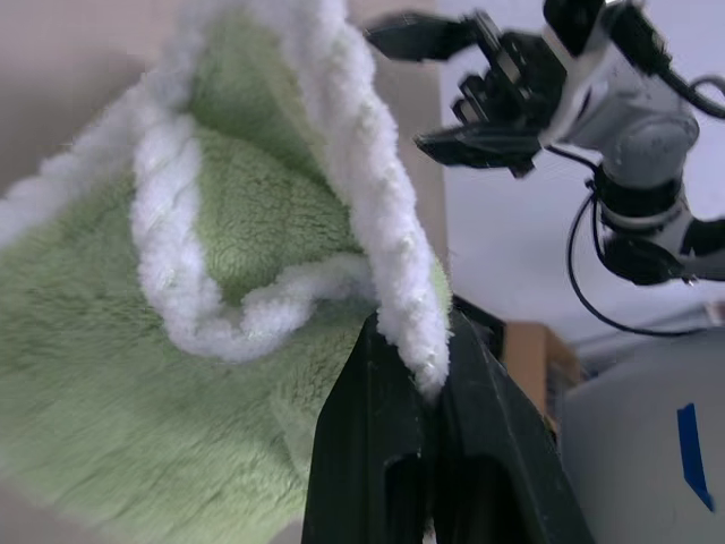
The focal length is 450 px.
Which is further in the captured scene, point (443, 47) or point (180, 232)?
point (443, 47)

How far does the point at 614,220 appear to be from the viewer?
1.225 feet

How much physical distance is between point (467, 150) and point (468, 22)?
95mm

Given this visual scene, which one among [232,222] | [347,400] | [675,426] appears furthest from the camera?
[675,426]

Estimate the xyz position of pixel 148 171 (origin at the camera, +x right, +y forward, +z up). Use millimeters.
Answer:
(-39, 80, 19)

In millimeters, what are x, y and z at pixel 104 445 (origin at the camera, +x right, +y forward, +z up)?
(-58, 99, -39)

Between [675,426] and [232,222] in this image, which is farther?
[675,426]

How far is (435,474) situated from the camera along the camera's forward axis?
0.203 ft

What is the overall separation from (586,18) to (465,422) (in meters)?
0.224

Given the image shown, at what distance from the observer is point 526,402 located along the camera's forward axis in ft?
0.212

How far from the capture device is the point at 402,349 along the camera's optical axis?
0.066m

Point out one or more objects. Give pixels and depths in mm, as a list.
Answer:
- white hem (390, 260): 66 mm

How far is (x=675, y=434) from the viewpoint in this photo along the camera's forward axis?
26.7 centimetres

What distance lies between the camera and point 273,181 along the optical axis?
0.093 meters

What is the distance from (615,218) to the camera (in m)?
0.371

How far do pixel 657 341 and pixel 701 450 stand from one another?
0.269 ft

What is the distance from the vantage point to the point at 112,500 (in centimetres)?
10.1

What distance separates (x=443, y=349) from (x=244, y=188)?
0.052m
